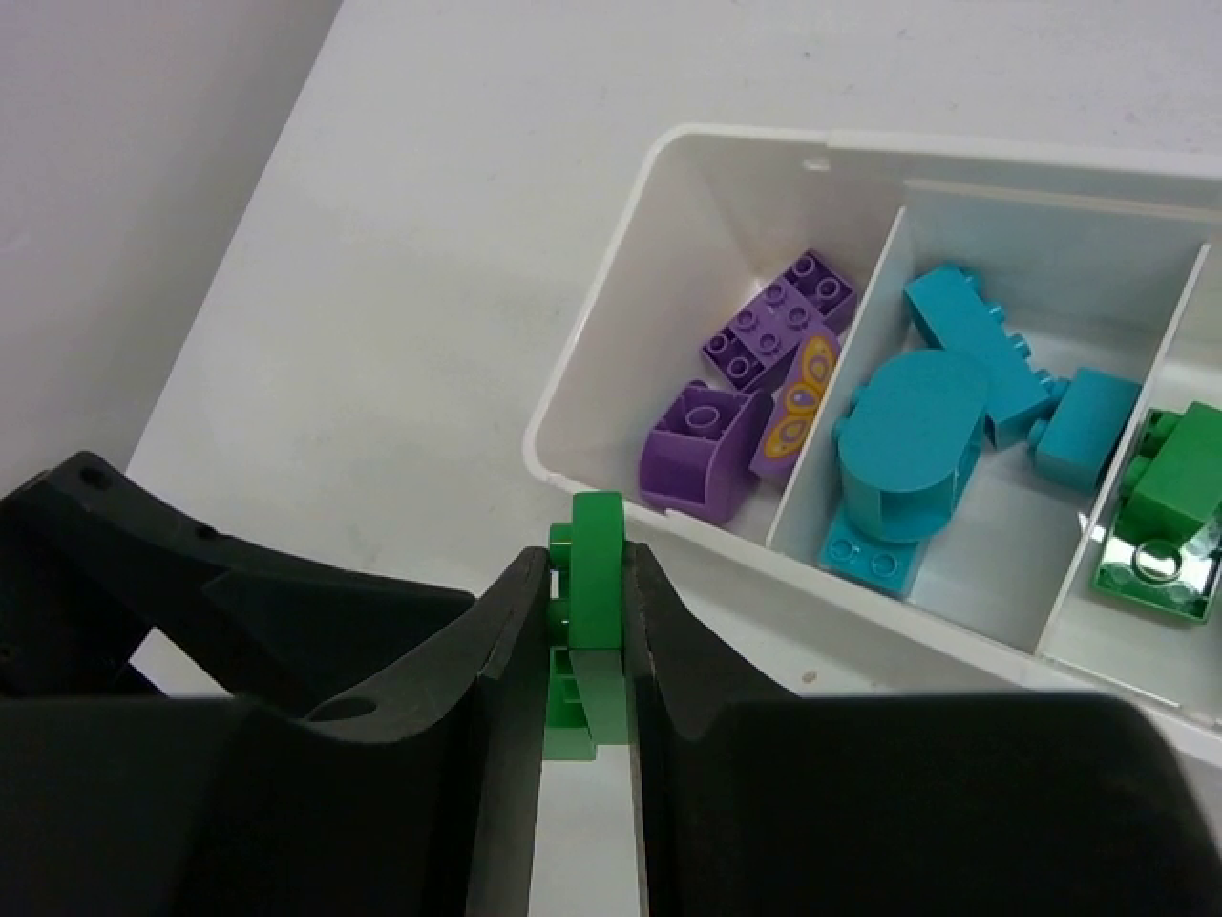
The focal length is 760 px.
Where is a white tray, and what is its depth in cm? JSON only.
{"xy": [1089, 239], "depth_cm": 22.8}
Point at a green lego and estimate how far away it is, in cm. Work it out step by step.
Pixel: (1173, 476)
Edges: (1167, 541), (1173, 413)
Apparent size = √((1173 - 1167)² + (541 - 413)²) = 128 px
Physical size ≈ 3.9 cm
Distance = focal length · physical size / apparent size = 760 · 3.9 / 128 = 23.2 cm
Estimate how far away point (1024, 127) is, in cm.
30.9
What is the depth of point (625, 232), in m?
0.278
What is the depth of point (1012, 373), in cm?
25.0
